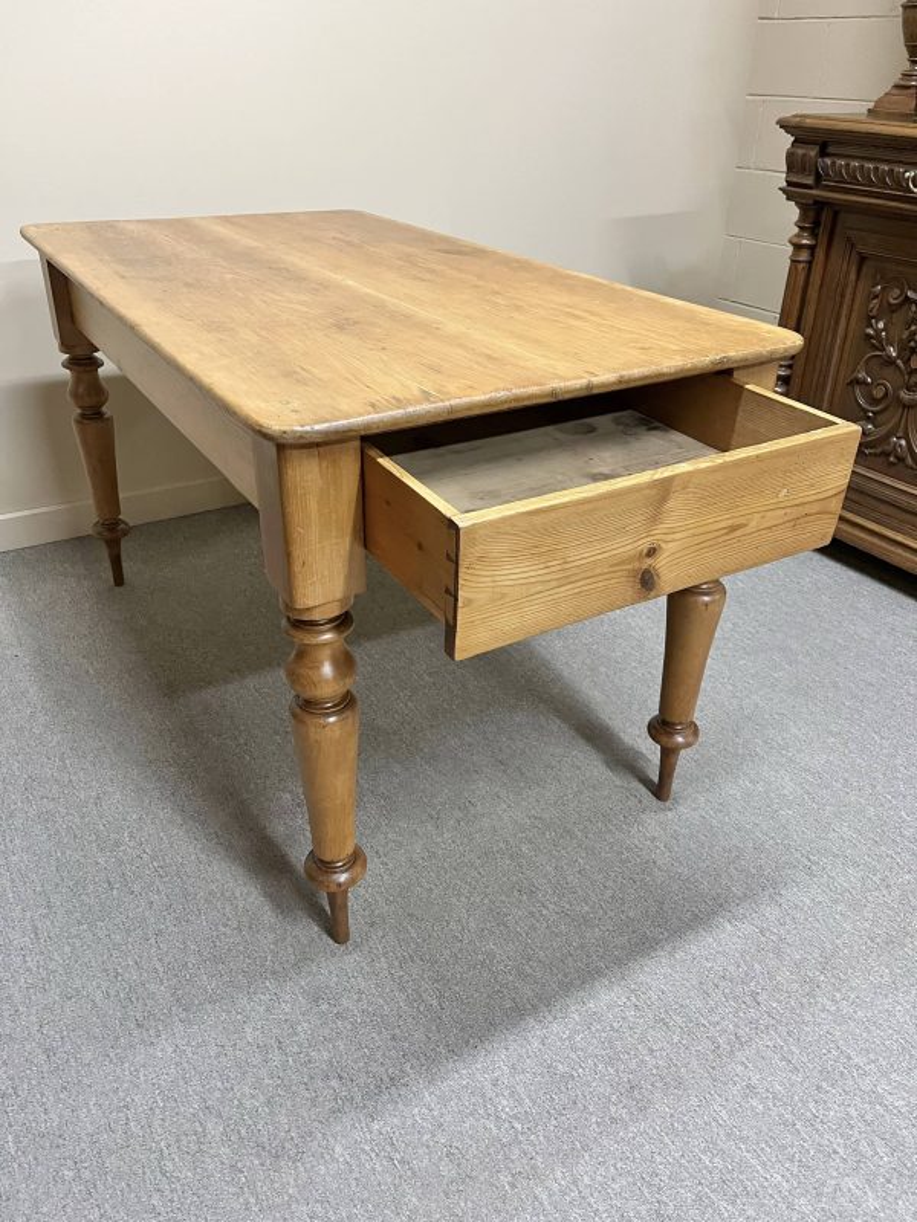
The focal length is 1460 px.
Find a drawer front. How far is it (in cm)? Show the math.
Position in the image: (616, 520)
Edge pixels: (401, 579), (850, 455)
Apparent size = √((850 - 401)² + (579 - 455)²) = 466 px
Actual size ≈ 65.6 cm
Distance = focal length · actual size / apparent size = 1460 · 65.6 / 466 = 205.5 cm
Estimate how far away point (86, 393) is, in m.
3.233
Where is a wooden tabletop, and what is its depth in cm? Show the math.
Position in the image: (378, 316)
Edge pixels: (23, 231), (787, 353)
Apparent size = √((787 - 23)² + (353 - 231)²) = 774 px
Actual size ≈ 127.2 cm
Distance = focal length · actual size / apparent size = 1460 · 127.2 / 774 = 239.9 cm
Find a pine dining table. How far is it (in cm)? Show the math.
Position in the image: (445, 443)
Edge pixels: (54, 327), (824, 541)
Apparent size = √((824 - 54)² + (541 - 327)²) = 799 px
Actual size ≈ 123.2 cm
Distance = focal length · actual size / apparent size = 1460 · 123.2 / 799 = 225.1 cm
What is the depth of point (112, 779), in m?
2.798
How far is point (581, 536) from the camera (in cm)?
199.2
